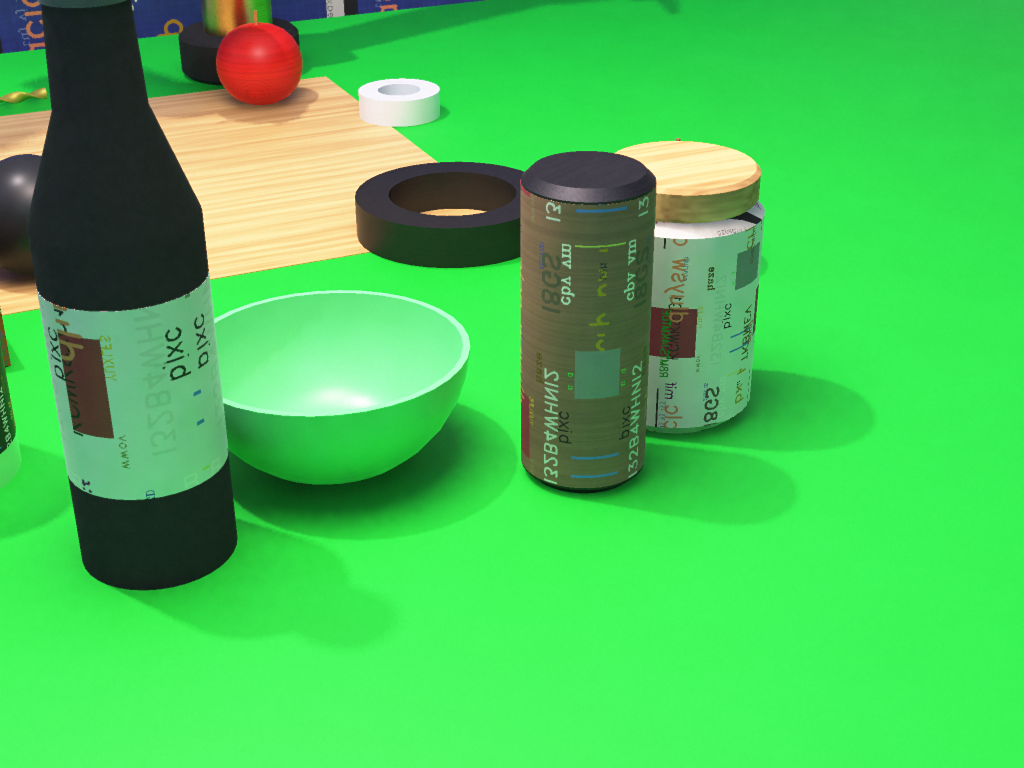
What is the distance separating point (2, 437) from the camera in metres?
0.607

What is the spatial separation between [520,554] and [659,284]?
132mm

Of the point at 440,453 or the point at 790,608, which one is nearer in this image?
the point at 790,608

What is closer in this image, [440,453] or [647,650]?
[647,650]

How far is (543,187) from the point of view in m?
0.551

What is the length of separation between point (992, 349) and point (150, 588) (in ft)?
1.406

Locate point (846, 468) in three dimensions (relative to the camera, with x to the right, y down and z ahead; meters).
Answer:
(0.144, 0.036, 0.624)

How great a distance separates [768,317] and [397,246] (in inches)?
8.41

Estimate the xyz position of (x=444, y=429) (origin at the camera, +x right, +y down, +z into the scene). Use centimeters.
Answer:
(-3.1, 2.1, 65.6)

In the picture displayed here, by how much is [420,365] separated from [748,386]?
0.489 ft

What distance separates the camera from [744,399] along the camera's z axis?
25.89 inches

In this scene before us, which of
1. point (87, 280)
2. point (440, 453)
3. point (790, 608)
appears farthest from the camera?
point (440, 453)

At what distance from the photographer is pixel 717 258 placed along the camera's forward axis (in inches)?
23.98

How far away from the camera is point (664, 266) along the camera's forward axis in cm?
60.9

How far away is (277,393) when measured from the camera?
65.9 centimetres

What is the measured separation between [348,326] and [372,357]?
0.060ft

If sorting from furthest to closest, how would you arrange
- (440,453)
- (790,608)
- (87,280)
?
(440,453) → (790,608) → (87,280)

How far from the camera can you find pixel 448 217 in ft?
2.708

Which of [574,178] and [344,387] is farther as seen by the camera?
[344,387]

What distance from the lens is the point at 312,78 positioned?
1.175 metres

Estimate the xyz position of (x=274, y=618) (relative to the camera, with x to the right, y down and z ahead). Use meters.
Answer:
(-0.087, 0.086, 0.530)

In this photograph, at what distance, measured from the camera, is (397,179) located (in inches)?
34.78

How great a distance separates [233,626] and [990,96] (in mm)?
823
